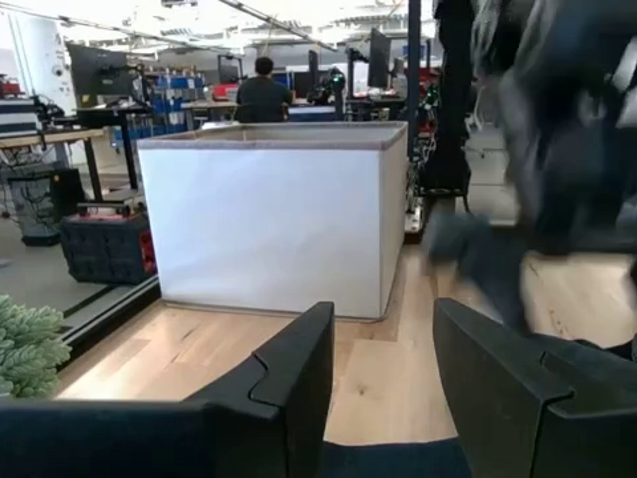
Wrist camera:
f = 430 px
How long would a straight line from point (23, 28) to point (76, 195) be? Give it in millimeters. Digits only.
1864

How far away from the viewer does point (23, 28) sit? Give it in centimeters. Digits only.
419.4

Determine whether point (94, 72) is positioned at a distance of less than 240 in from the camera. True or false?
true

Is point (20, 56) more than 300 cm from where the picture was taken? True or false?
true

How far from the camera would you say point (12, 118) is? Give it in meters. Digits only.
3.375

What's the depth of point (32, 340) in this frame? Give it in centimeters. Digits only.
28.8

